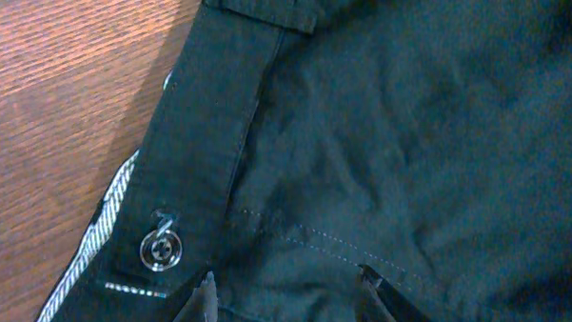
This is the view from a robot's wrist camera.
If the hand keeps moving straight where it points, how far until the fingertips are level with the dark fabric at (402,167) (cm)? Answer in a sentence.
The gripper's remaining advance to be level with the dark fabric at (402,167) is 7.0 cm.
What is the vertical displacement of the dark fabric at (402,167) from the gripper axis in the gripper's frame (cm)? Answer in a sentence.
To bring the jaws onto the dark fabric at (402,167) vertically in the wrist view, the gripper should travel 0.6 cm up.
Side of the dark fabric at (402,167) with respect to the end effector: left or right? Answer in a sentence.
In the photo, the dark fabric at (402,167) is found to the right of the gripper.
